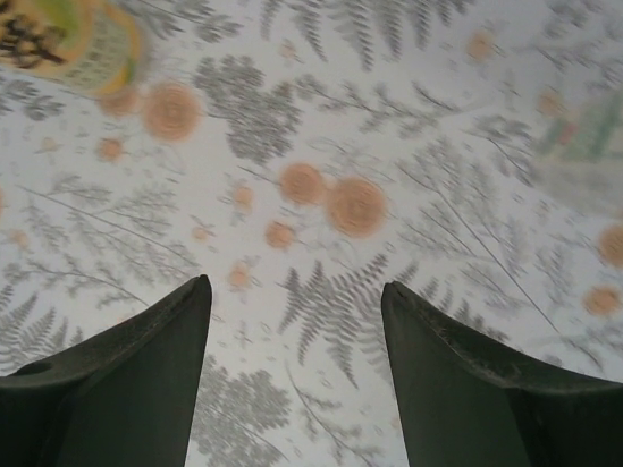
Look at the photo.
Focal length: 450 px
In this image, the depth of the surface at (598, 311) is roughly 0.301 m.
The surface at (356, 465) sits 0.330 m from the camera.
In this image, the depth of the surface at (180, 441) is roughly 0.114 m.
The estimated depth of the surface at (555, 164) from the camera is 0.293 m.
